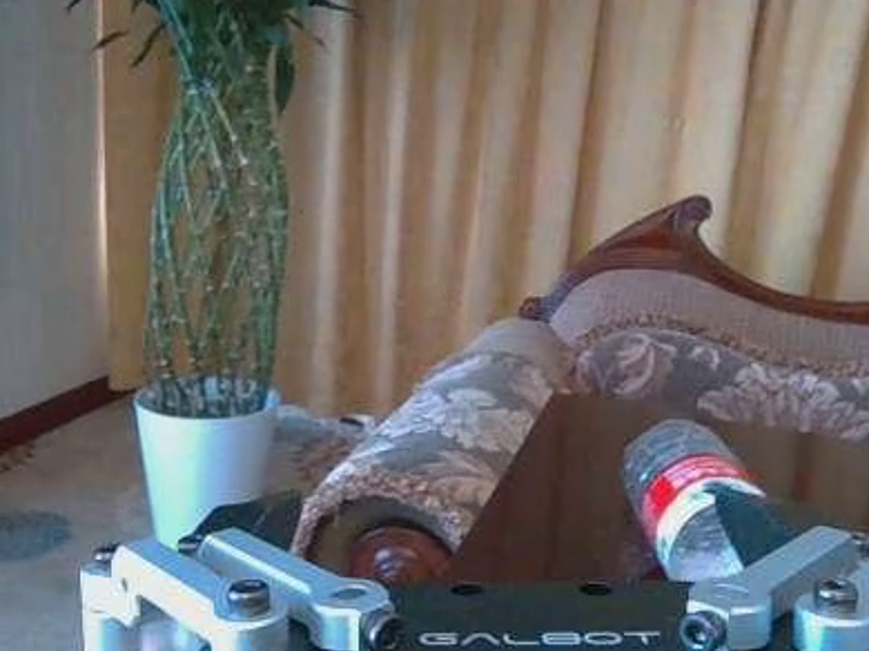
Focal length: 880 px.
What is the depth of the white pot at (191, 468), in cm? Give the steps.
True size ≈ 27.3 cm
Edges: (143, 468), (266, 468)
Size in pixels = 266 - 143 = 123 px
Distance from the camera = focal length × true size / size in pixels = 880 × 27.3 / 123 = 195.3 cm
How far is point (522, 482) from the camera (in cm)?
58.0
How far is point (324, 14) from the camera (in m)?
2.447
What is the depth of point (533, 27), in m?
2.362
